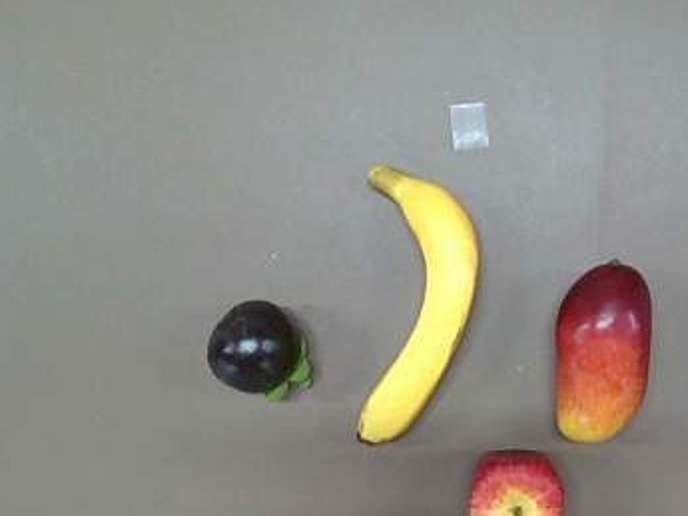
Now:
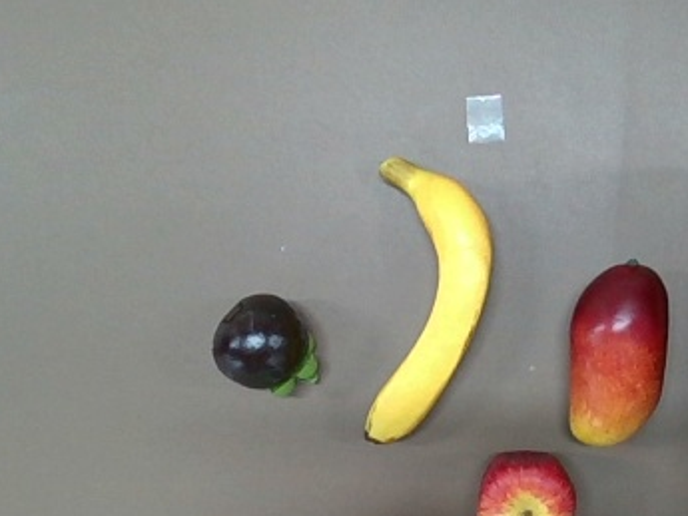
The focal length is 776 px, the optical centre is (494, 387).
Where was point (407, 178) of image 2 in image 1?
[394, 185]
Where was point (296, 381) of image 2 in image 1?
[289, 385]
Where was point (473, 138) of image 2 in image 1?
[458, 145]
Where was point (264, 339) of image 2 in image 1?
[257, 344]
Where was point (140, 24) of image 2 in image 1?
[133, 41]
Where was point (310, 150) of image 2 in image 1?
[299, 159]
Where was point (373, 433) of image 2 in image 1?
[366, 434]
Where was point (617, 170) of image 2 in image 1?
[598, 173]
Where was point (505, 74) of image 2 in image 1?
[488, 83]
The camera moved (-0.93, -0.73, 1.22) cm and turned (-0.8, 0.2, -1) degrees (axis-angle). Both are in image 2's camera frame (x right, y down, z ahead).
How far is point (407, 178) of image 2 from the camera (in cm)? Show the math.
In image 1: (394, 185)
Lens distortion: small
With the camera's turn undone = (394, 185) rotated by (0.8, -0.2, 1) degrees = (395, 172)
Shift in x = 395 − 407 = -12 px
Pixels from centre = 395 − 494 = -99 px
Depth = (focal length × move right − pixels from centre × move ahead) ÷ shift = (776 × (-0.93) − (-99) × 1.22) ÷ (-12) = (-721.68 − (-120.78)) ÷ (-12) = -600.9 ÷ (-12) = 50.1 cm
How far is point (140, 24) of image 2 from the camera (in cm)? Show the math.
In image 1: (133, 41)
Lens distortion: small
With the camera's turn undone = (133, 41) rotated by (0.8, -0.2, 1) degrees = (134, 21)
Shift in x = 134 − 140 = -6 px, too small to triangulate
Estimated depth ≈ 50.4 cm
